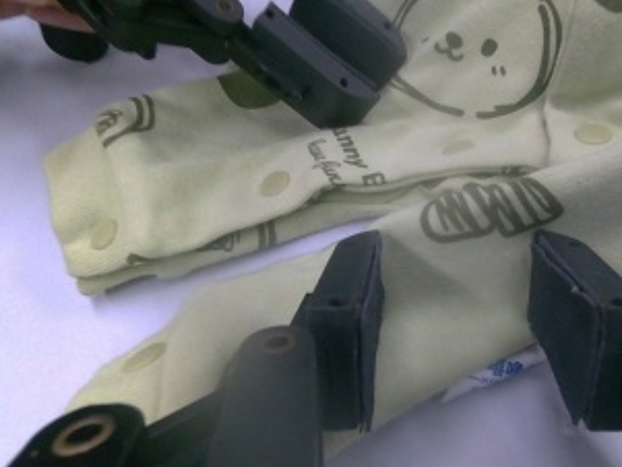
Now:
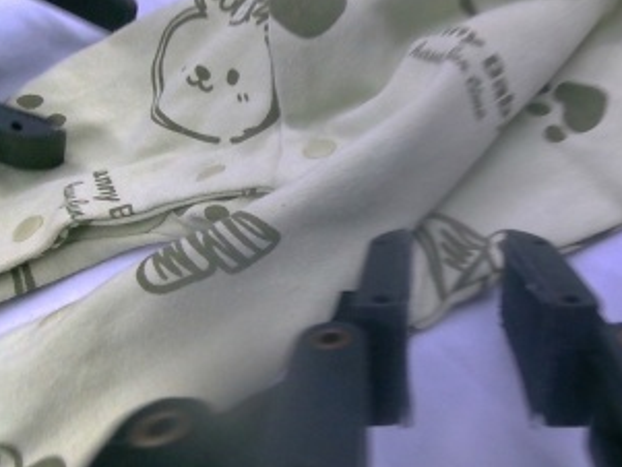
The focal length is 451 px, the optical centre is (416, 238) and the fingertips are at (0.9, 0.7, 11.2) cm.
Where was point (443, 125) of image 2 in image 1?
out of view
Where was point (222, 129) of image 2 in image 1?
[467, 102]
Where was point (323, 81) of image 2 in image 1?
[614, 62]
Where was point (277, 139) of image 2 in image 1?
[538, 119]
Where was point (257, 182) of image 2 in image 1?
[523, 161]
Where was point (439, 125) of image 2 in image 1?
out of view
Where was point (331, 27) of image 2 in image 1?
out of view
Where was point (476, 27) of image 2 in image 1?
out of view
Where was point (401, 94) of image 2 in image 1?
out of view
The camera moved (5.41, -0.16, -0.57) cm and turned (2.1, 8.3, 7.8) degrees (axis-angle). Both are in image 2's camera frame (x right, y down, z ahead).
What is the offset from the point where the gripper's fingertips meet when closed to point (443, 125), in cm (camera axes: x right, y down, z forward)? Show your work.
Match in image 1: out of view, so can't triangulate
Depth by eye ≈ 12.3 cm
Right of the camera = (x - centre x) · depth / focal length = (443 - 416) · 12.3 / 451 = 0.7 cm
Down from the camera = (y - centre y) · depth / focal length = (125 - 238) · 12.3 / 451 = -3.1 cm
Offset = (right, down, depth) - fingertips = (0.7, -3.1, 12.3) - (0.9, 0.7, 11.2) = (-0.2, -3.8, 1.1) cm
Would closing now pinch that exact spot? no
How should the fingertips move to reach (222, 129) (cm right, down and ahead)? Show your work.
Match in image 1: (467, 102)
Lens distortion: small
Corrected for the turn = (467, 102) rotated by (-2.1, -8.3, -7.8) degrees = (384, 119)
Disparity in x = 384 - 222 = 162 px
Pixels from centre = 384 - 416 = -32 px
Depth = (focal length · move right - pixels from centre · move ahead) / disparity = (451 · 5.41 - (-32) · (-0.57)) / 162 = (2439.91 - 18.24) / 162 = 2421.67 / 162 = 14.9 cm
Right of the camera = (x - centre x) · depth / focal length = (222 - 416) · 14.9 / 451 = -6.4 cm
Down from the camera = (y - centre y) · depth / focal length = (129 - 238) · 14.9 / 451 = -3.6 cm
Offset = (right, down, depth) - fingertips = (-6.4, -3.6, 14.9) - (0.9, 0.7, 11.2) = (-7.3, -4.3, 3.7) cm
Would closing now pinch that exact spot? no
